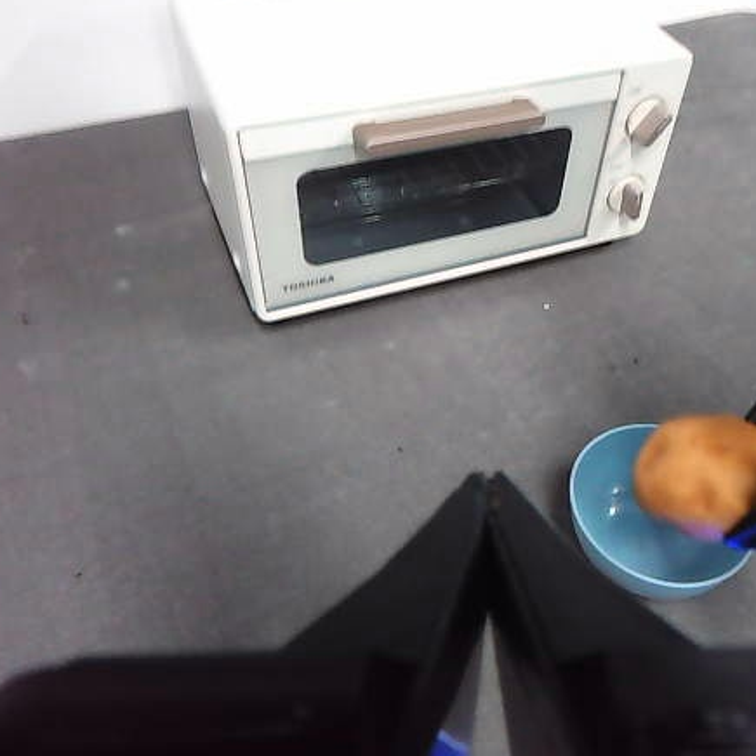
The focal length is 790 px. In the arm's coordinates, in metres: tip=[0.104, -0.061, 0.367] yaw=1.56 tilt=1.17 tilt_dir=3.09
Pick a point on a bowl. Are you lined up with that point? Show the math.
Bowl: at (633, 532)
Where the gripper would land, going straight down: below the picture
Offset right in the picture ≈ 0.128 m
Offset up in the picture ≈ 0.225 m
Picture right, in the arm's axes = (cos(yaw), sin(yaw)) = (cos(1.56), sin(1.56)) = (0.011, 1.000)
Picture up, in the arm's axes = (-sin(yaw), cos(yaw)) = (-1.000, 0.011)
Move = offset right · picture right + offset up · picture up = 0.128 · (0.011, 1.000) + 0.225 · (-1.000, 0.011) = (-0.224, 0.130) m
Goal = tip + move = (0.104, -0.061) + (-0.224, 0.130) = (-0.120, 0.069) m
Length of the move = √((-0.224)² + 0.130²) = 0.259 m
Lined up (within 0.02 m)? 0.259 ≥ 0.02, so no
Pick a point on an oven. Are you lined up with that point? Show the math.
Oven: at (419, 131)
Where the gripper would land, going straight down: below the picture
Offset right in the picture ≈ -0.030 m
Offset up in the picture ≈ 0.408 m
Picture right, in the arm's axes = (cos(yaw), sin(yaw)) = (cos(1.56), sin(1.56)) = (0.011, 1.000)
Picture up, in the arm's axes = (-sin(yaw), cos(yaw)) = (-1.000, 0.011)
Move = offset right · picture right + offset up · picture up = -0.030 · (0.011, 1.000) + 0.408 · (-1.000, 0.011) = (-0.408, -0.026) m
Goal = tip + move = (0.104, -0.061) + (-0.408, -0.026) = (-0.304, -0.087) m
Length of the move = √((-0.408)² + (-0.026)²) = 0.409 m
Lined up (within 0.02 m)? 0.409 ≥ 0.02, so no
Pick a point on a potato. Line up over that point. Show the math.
Potato: at (711, 466)
Where the gripper would land, going straight down: below the picture
Offset right in the picture ≈ 0.138 m
Offset up in the picture ≈ 0.188 m
Picture right, in the arm's axes = (cos(yaw), sin(yaw)) = (cos(1.56), sin(1.56)) = (0.011, 1.000)
Picture up, in the arm's axes = (-sin(yaw), cos(yaw)) = (-1.000, 0.011)
Move = offset right · picture right + offset up · picture up = 0.138 · (0.011, 1.000) + 0.188 · (-1.000, 0.011) = (-0.186, 0.140) m
Goal = tip + move = (0.104, -0.061) + (-0.186, 0.140) = (-0.082, 0.079) m
Length of the move = √((-0.186)² + 0.140²) = 0.233 m
Lined up to begin with (within 0.02 m)? 0.233 ≥ 0.02, so no
